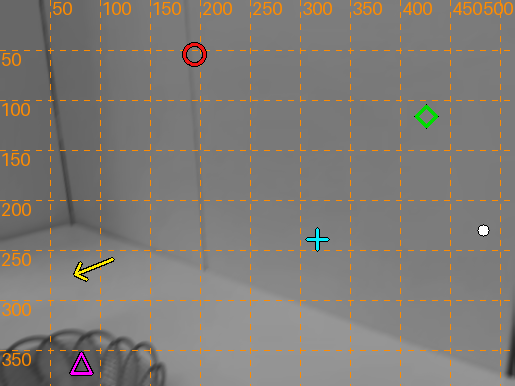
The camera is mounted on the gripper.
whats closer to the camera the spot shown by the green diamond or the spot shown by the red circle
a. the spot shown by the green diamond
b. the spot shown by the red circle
a. the spot shown by the green diamond
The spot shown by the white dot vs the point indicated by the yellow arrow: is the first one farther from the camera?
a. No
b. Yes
a. No
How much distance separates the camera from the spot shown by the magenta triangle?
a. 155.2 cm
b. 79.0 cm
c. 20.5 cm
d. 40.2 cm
d. 40.2 cm
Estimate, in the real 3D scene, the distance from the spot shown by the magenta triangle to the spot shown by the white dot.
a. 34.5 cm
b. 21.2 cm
a. 34.5 cm
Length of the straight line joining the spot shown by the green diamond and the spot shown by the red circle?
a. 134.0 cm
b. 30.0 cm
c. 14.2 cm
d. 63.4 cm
b. 30.0 cm
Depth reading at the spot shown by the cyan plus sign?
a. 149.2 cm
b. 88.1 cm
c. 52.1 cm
c. 52.1 cm
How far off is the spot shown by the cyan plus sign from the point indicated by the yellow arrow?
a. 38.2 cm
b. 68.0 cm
a. 38.2 cm
